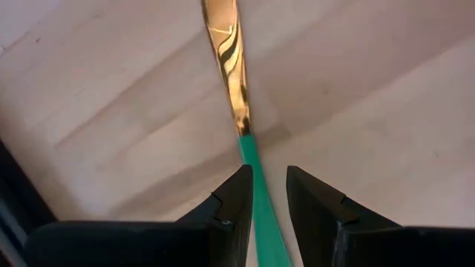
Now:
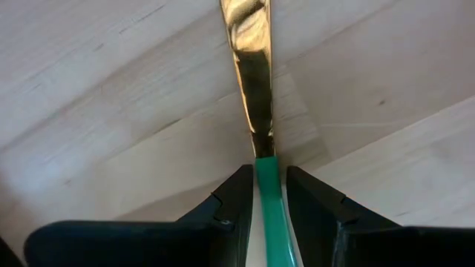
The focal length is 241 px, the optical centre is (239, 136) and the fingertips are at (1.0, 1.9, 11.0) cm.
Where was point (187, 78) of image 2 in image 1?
[184, 83]
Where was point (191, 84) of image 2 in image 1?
[187, 88]
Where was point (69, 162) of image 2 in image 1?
[100, 154]
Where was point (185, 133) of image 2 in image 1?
[184, 123]
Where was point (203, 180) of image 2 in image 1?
[198, 159]
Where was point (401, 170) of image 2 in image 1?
[344, 143]
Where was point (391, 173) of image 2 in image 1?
[336, 147]
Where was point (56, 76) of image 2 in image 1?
[91, 91]
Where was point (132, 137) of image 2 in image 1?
[144, 131]
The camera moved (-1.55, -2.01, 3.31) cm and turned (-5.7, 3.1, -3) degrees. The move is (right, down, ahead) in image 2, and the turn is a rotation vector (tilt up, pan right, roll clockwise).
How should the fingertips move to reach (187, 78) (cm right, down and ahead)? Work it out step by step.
In image 1: (184, 83)
Lens distortion: small
Without the rotation = (184, 83) rotated by (5.7, -3.1, 3) degrees = (172, 53)
Disparity in y = 53 - 78 = -25 px
Pixels from centre = 53 - 136 = -83 px
Depth = (focal length × move down - pixels from centre × move ahead) / disparity = (241 × (-2.01) - (-83) × 3.31) / (-25) = (-484.41 - (-274.73)) / (-25) = -209.68 / (-25) = 8.4 cm
Right of the camera = (x - centre x) × depth / focal length = (187 - 239) × 8.4 / 241 = -1.8 cm
Down from the camera = (y - centre y) × depth / focal length = (78 - 136) × 8.4 / 241 = -2.0 cm
From the fingertips = (right, down, depth) - fingertips = (-1.8, -2.0, 8.4) - (1.0, 1.9, 11.0) = (-2.8, -3.9, -2.6) cm
Between the fingers? no
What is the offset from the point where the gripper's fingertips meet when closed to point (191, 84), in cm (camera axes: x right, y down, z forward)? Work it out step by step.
In image 1: (187, 88)
Lens distortion: small
Without the rotation = (187, 88) rotated by (5.7, -3.1, 3) degrees = (175, 59)
Disparity in y = 59 - 84 = -25 px
Pixels from centre = 59 - 136 = -77 px
Depth = (focal length × move down - pixels from centre × move ahead) / disparity = (241 × (-2.01) - (-77) × 3.31) / (-25) = (-484.41 - (-254.87)) / (-25) = -229.54 / (-25) = 9.2 cm
Right of the camera = (x - centre x) × depth / focal length = (191 - 239) × 9.2 / 241 = -1.8 cm
Down from the camera = (y - centre y) × depth / focal length = (84 - 136) × 9.2 / 241 = -2.0 cm
From the fingertips = (right, down, depth) - fingertips = (-1.8, -2.0, 9.2) - (1.0, 1.9, 11.0) = (-2.8, -3.9, -1.8) cm
Between the fingers? no
